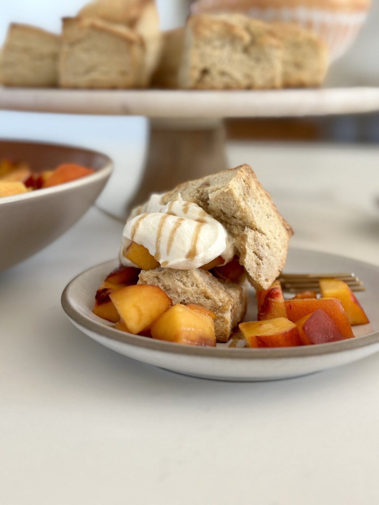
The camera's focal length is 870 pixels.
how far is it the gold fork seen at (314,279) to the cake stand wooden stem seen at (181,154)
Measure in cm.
25.7

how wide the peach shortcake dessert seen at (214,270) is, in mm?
120

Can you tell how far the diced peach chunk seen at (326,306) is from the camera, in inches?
16.2

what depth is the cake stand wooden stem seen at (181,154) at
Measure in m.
0.708

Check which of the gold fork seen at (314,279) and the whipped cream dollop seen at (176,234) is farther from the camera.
gold fork

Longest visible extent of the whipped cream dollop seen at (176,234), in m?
0.052

